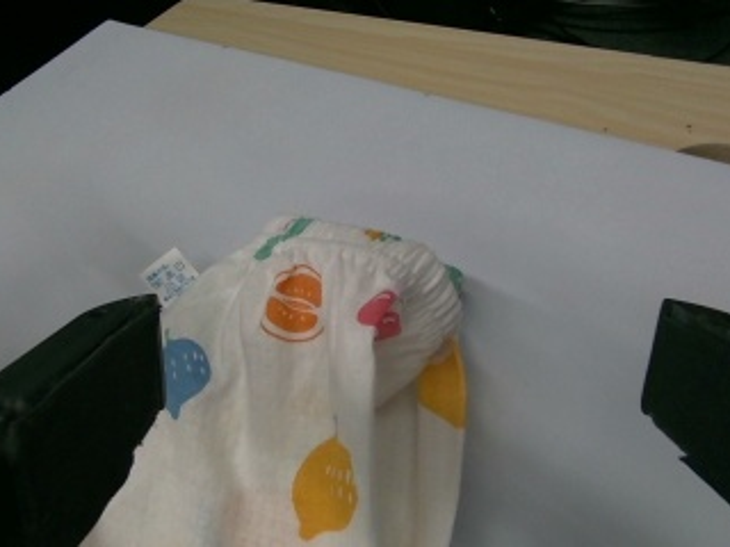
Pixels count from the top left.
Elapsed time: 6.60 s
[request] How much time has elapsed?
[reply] The elapsed time is 6.60 s.
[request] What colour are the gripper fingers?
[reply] The gripper fingers are very dark, nearly black.
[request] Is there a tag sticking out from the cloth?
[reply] Yes, a small white tag sticks out from its left side.
[request] Between the small label at (169, 274) and pixel (101, 229), which is nearer the lens? Reply in plain English.
[reply] Depth-wise, of pixel (101, 229) and the small label at (169, 274), the nearer is the small label at (169, 274).
[request] Could you check which is nearer to the camera, pixel (553, 486) or pixel (582, 240)? Reply in plain English.
[reply] For pixel (553, 486) versus pixel (582, 240), closer to the camera is pixel (553, 486).
[request] Which is farther away in this picture, pixel (174, 206) or pixel (728, 30)? Reply in plain English.
[reply] Of the pair pixel (174, 206) and pixel (728, 30), the one farther out is pixel (728, 30).
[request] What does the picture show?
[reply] A white fruit-printed cloth garment lies on a pale surface between two dark gripper fingers.
